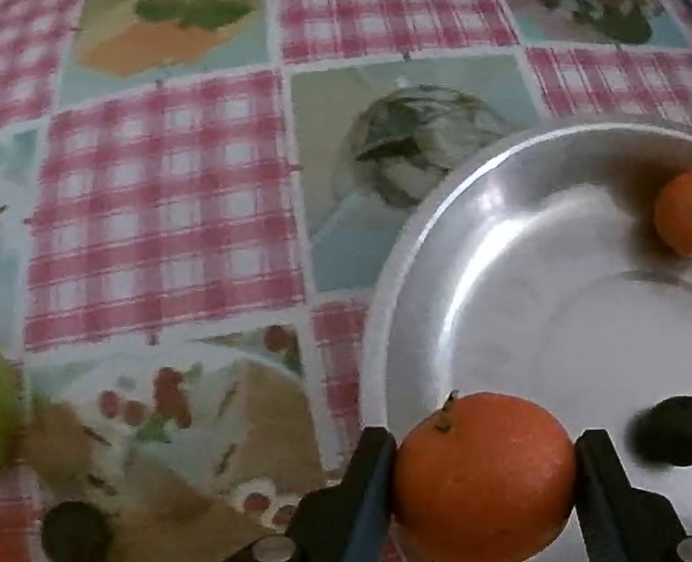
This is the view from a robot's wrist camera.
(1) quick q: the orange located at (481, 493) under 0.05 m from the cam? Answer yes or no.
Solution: no
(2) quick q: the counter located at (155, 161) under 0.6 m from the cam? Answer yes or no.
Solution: yes
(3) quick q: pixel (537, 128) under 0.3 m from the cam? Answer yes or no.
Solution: yes
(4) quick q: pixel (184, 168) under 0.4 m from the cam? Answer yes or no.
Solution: yes
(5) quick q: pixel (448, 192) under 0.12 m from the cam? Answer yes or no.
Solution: no
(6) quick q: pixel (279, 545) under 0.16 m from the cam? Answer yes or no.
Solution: yes
